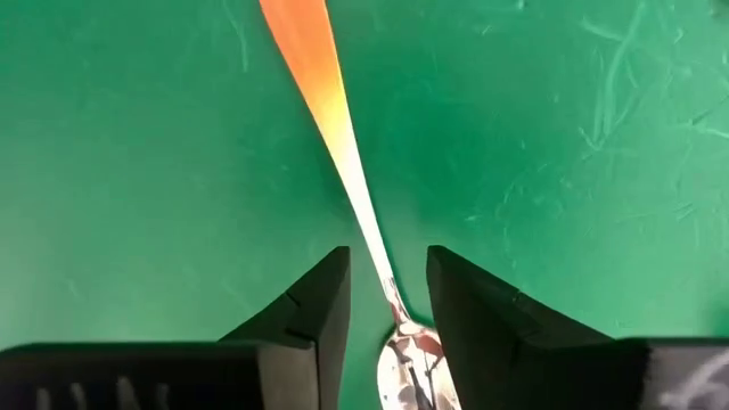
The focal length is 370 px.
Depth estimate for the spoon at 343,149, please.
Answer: approximately 11.7 centimeters
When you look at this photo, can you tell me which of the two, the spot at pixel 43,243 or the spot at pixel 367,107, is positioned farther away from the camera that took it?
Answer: the spot at pixel 43,243
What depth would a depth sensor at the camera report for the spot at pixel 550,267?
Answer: approximately 12.6 centimeters
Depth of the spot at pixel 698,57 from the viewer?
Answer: approximately 10.4 centimeters
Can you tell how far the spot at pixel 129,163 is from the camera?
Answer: approximately 12.5 centimeters
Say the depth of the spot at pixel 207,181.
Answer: approximately 12.5 centimeters
